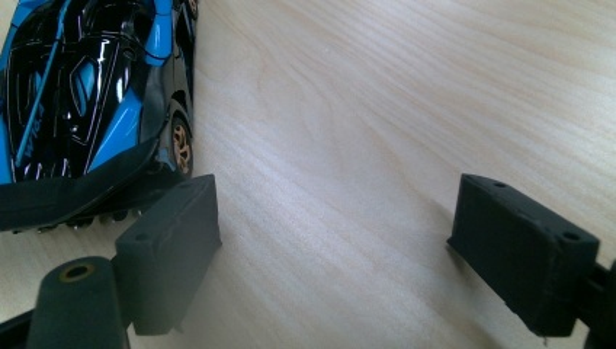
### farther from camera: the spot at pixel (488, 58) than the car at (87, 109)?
yes

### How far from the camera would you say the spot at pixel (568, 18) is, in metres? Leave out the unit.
0.154

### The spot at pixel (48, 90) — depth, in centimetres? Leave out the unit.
9.5

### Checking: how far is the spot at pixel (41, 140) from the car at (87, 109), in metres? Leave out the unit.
0.015

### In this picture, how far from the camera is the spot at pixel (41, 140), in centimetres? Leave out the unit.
8.9

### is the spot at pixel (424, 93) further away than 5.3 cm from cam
yes

